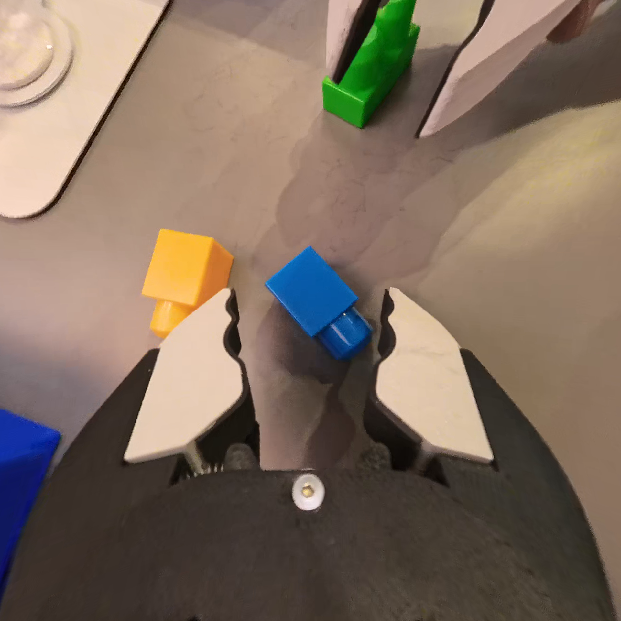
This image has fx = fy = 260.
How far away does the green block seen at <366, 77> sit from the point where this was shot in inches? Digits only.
5.9
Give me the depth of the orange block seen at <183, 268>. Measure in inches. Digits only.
5.4
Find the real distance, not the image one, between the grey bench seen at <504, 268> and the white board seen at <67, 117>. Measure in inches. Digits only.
12.5
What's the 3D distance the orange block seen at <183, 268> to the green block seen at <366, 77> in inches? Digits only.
5.9
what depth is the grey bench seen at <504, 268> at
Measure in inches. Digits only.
6.1
